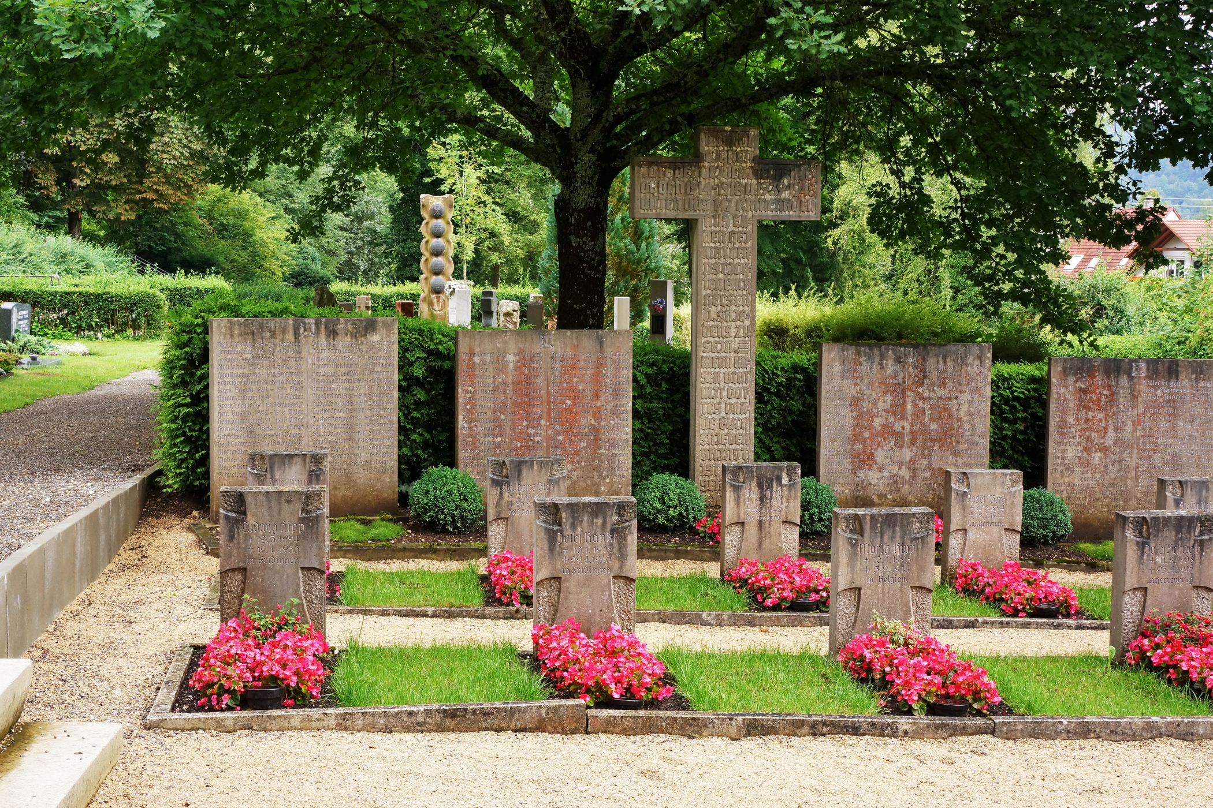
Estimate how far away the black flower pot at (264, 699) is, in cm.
634.0
